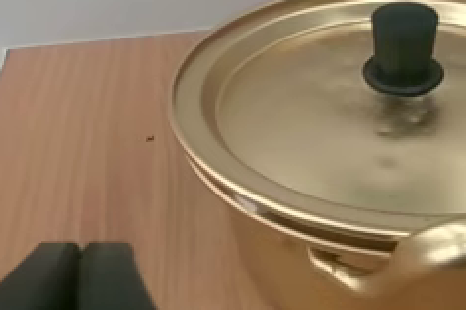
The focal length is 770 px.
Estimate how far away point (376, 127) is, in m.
0.257
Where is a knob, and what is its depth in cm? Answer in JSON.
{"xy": [403, 70], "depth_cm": 26.7}
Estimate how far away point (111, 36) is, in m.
0.504
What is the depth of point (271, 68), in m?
0.309
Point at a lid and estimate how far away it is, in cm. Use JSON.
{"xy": [382, 109], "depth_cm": 26.3}
